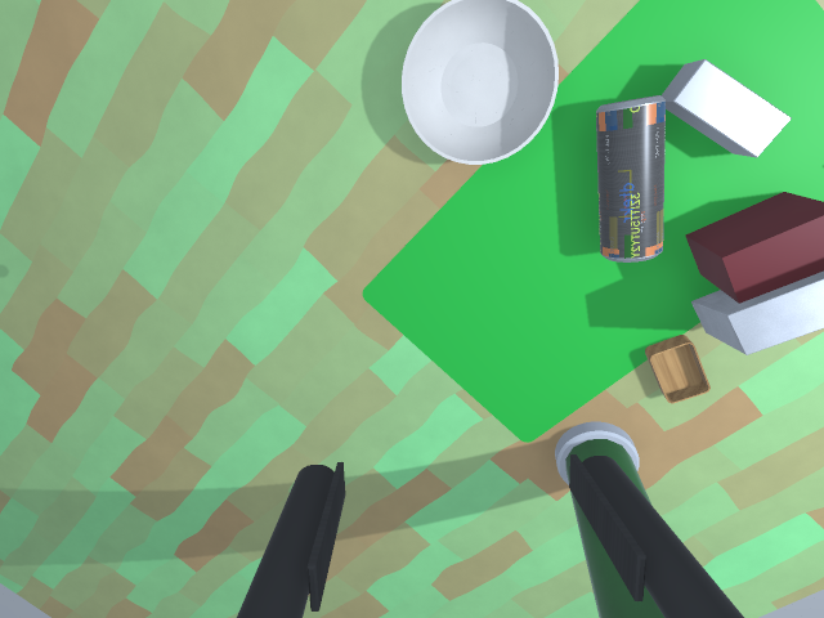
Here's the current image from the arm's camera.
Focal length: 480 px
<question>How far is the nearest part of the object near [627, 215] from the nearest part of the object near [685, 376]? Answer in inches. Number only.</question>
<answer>4</answer>
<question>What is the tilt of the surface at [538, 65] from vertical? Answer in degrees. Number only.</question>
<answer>36</answer>
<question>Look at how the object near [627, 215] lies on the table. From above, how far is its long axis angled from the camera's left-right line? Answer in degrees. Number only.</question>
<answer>80</answer>
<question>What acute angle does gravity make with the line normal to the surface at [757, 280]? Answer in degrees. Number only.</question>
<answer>0</answer>
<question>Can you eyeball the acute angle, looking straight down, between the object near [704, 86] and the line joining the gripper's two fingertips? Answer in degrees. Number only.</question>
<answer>32</answer>
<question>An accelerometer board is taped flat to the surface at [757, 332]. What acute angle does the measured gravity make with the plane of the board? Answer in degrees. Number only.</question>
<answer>73</answer>
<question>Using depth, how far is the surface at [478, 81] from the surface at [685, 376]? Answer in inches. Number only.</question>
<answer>15</answer>
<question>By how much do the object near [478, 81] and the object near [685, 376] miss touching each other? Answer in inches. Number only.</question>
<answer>10</answer>
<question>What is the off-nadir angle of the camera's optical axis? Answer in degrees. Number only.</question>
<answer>24</answer>
